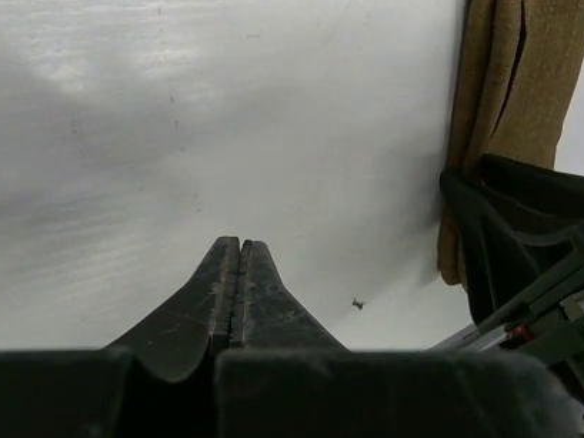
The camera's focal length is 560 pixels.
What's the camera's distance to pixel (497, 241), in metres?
~0.251 m
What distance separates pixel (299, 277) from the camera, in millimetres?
~250 mm
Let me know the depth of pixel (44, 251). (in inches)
~6.4 in
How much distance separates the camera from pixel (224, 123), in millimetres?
~185 mm
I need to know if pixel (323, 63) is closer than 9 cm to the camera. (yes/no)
no
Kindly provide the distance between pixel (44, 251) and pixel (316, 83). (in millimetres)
~110 mm
